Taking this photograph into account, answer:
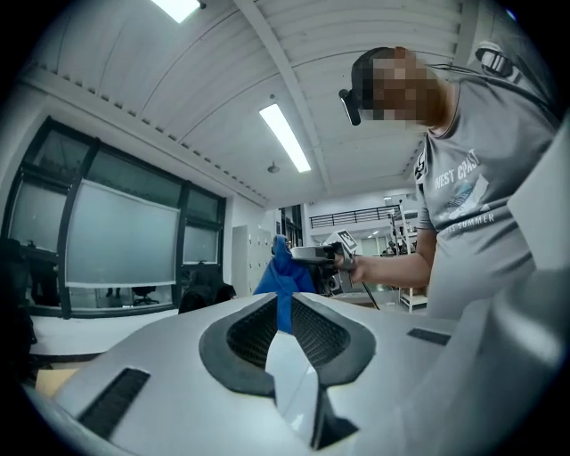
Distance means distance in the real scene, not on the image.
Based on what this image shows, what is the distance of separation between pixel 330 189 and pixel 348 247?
10.737ft

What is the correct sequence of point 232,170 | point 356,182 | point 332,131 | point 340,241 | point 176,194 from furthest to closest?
point 356,182 → point 232,170 → point 176,194 → point 332,131 → point 340,241

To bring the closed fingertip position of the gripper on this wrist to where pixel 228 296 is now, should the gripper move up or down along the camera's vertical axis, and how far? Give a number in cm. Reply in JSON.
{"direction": "down", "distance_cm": 58.3}

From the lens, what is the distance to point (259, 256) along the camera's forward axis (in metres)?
2.83

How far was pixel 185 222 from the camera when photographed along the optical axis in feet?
6.88

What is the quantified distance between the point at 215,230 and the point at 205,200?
0.69 m

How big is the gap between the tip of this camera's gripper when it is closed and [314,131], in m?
1.98

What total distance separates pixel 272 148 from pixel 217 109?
1.02 m

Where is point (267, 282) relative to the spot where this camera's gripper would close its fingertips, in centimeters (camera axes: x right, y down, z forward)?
(-4.5, 5.1, 13.3)

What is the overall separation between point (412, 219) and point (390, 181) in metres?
1.10

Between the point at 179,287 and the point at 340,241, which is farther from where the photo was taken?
the point at 179,287

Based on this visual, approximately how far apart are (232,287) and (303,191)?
3116mm

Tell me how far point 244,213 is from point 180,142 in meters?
2.02

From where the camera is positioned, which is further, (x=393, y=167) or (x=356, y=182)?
(x=356, y=182)

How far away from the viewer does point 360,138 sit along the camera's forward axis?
5.861 feet

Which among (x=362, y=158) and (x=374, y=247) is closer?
(x=362, y=158)

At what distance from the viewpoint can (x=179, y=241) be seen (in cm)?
194.6

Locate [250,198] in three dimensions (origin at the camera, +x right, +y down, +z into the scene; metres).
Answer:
(-0.952, -0.778, 3.424)

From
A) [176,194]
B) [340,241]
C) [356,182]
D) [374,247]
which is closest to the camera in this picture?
[340,241]

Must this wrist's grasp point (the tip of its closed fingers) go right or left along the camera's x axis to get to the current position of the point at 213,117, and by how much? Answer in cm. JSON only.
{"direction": "left", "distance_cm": 98.0}

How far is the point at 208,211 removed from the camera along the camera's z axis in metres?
2.75

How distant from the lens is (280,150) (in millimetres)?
2120

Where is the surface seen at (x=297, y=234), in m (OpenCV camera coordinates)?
(0.531, 0.340, 6.499)

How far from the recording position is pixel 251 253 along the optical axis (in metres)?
2.59

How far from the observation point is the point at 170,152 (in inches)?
60.11

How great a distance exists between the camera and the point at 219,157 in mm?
2132

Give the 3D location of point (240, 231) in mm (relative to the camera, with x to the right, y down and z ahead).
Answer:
(-949, 69, 2636)
